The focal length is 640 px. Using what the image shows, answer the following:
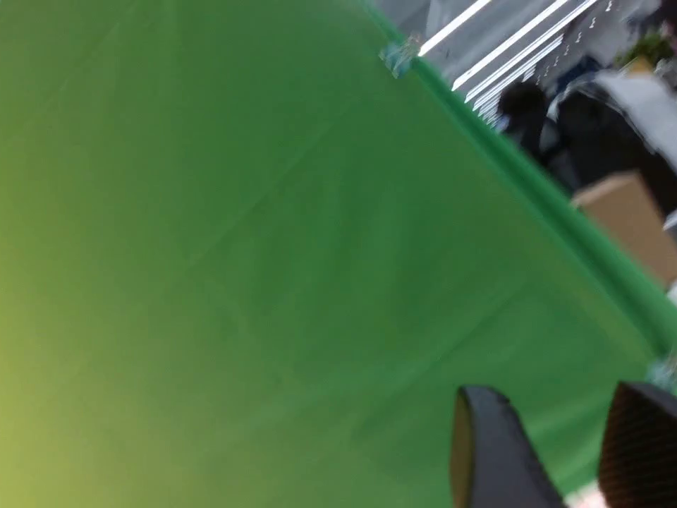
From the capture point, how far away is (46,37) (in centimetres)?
65.3

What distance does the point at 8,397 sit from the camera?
0.71 meters

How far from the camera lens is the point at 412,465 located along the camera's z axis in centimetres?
67.5

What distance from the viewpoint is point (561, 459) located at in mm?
651

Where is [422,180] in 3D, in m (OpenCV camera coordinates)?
(0.082, -0.072, 0.631)

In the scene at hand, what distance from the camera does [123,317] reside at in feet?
2.25

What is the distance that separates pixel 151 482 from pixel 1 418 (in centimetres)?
18.7

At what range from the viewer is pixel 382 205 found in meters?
0.64

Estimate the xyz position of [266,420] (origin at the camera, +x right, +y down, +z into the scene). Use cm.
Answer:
(-7.8, 18.1, 68.7)

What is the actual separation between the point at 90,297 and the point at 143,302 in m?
0.06

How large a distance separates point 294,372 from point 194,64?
33.1cm

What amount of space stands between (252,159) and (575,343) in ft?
1.21

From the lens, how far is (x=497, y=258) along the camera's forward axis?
0.64 metres

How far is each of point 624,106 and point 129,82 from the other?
1.32m

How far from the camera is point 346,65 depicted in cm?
62.4

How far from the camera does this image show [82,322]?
69.1 centimetres

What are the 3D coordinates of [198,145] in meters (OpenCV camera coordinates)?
(-0.143, -0.110, 0.650)

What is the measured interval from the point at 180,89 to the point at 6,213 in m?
0.23
